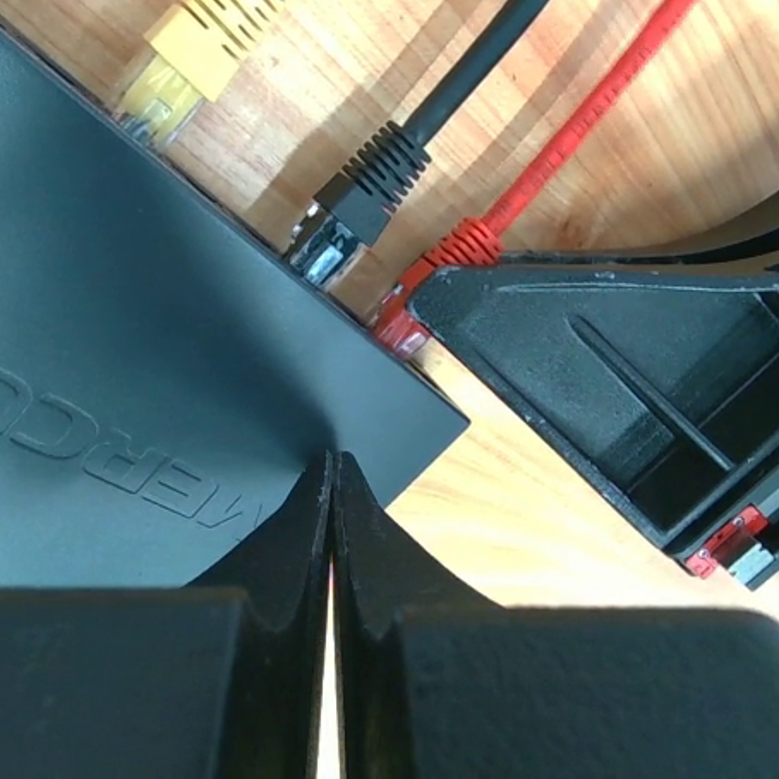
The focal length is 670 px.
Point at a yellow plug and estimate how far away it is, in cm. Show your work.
Pixel: (203, 40)
Endpoints: (167, 10), (240, 64)
Apparent size = sqrt((240 - 167)^2 + (64 - 10)^2) = 91 px
Actual size ≈ 1.5 cm
Depth = focal length * actual size / apparent size = 670 * 1.5 / 91 = 11.0 cm
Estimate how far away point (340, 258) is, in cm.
13.2
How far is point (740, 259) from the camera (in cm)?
16.5
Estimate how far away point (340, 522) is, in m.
0.102
